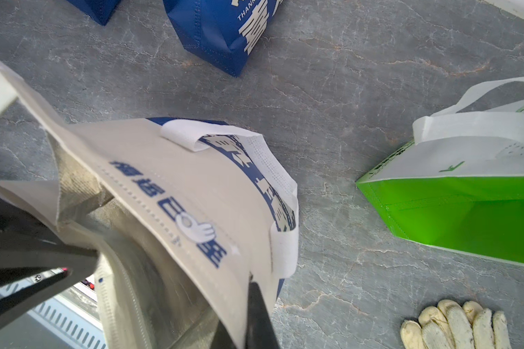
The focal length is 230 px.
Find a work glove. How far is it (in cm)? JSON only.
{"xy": [457, 343], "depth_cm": 34.1}
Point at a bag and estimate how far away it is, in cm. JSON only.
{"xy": [470, 190], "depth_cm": 20.8}
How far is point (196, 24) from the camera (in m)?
0.319
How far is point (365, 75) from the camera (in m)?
0.413
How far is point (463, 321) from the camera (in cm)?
34.2
